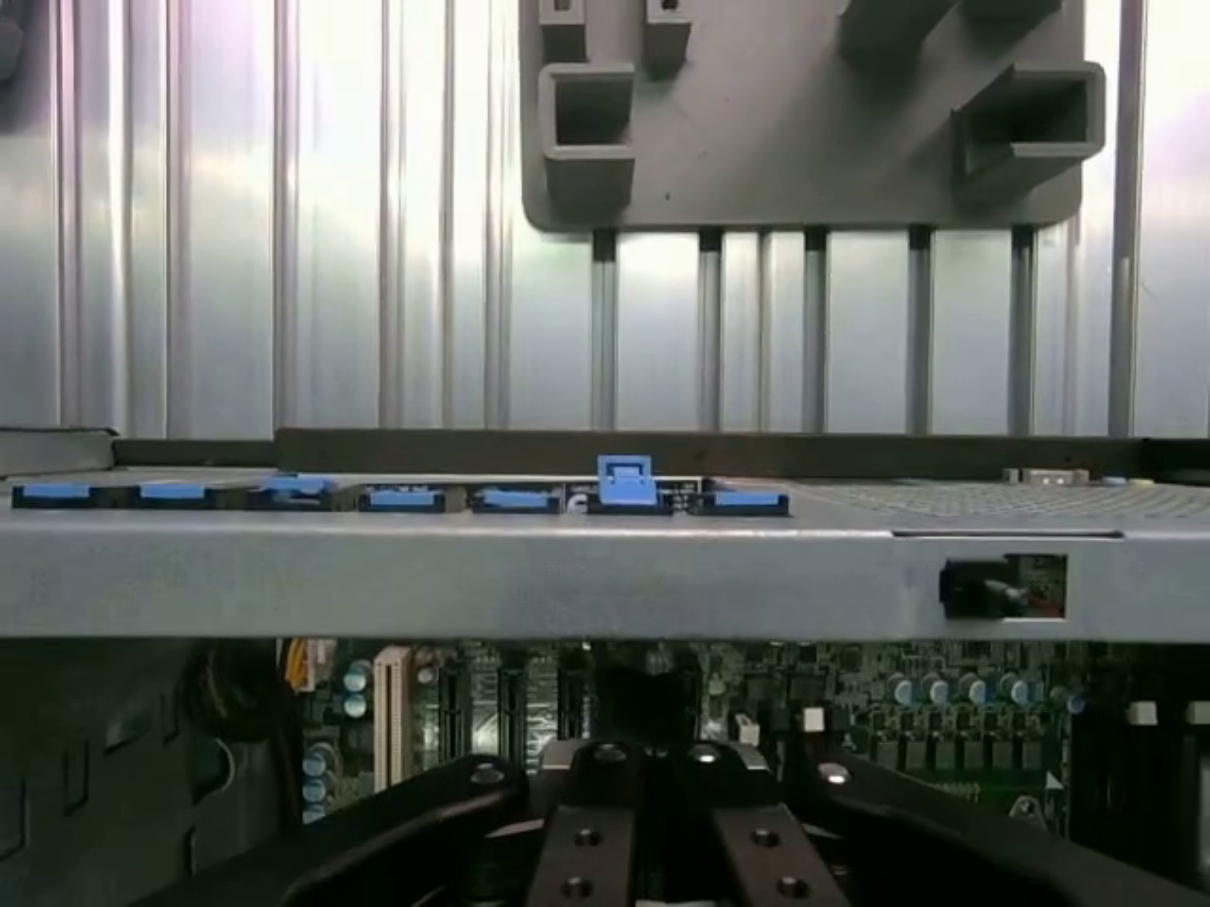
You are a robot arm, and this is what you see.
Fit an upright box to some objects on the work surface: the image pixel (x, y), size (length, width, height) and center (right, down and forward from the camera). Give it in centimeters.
- gray plastic fixture: [585, 110]; [3.5, 2.9, 4.5]; [-0.6, -10.4, 25.5] cm
- gray plastic fixture: [1033, 123]; [3.4, 3.3, 4.5]; [14.2, -10.8, 25.8] cm

